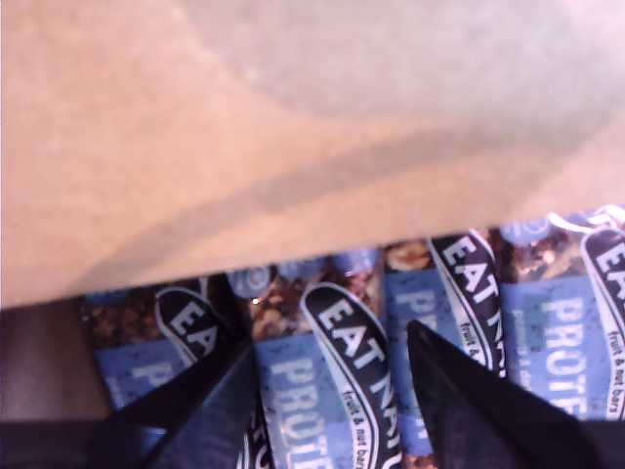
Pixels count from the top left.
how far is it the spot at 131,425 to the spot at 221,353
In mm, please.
Around 45 mm, point to point.
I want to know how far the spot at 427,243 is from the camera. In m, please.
About 0.131 m from the camera.
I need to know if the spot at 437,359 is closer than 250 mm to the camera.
Yes
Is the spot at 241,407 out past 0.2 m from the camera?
No
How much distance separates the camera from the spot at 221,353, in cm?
It's about 10.9 cm away.
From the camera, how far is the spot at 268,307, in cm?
About 11.8 cm from the camera.
